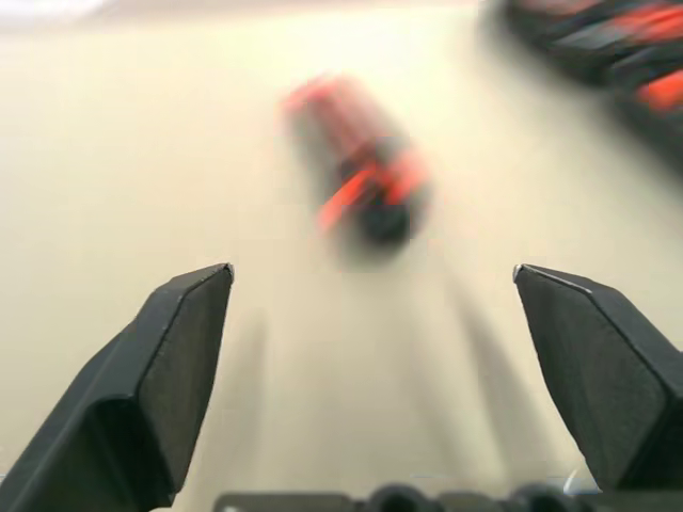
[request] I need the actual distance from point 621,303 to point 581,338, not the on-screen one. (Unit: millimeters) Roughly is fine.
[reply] approx 9 mm
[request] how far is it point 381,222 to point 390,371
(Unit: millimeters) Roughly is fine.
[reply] They're about 60 mm apart.
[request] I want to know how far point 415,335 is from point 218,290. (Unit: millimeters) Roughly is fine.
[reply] Somewhere around 79 mm.
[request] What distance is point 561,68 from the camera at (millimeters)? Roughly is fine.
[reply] Estimated at 254 mm.
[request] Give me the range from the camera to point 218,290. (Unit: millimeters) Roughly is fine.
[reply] Looks like 95 mm.
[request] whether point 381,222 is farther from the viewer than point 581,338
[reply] yes
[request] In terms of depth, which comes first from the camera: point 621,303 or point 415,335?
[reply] It looks like point 621,303 is nearer.
